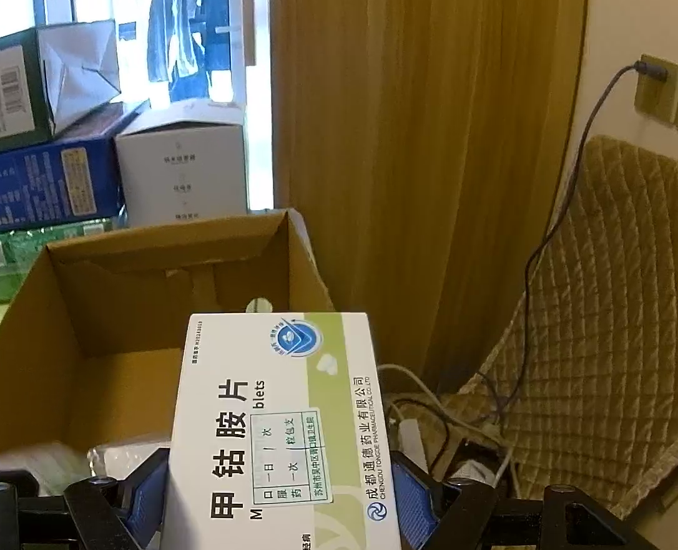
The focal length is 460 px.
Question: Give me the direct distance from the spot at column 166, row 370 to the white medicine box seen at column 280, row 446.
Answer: 30.6 centimeters

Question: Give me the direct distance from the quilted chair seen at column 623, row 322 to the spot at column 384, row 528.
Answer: 57.2 centimeters

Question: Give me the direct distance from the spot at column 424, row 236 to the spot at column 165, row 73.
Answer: 158.9 centimeters

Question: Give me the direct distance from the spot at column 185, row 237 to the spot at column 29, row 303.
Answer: 13.7 centimeters

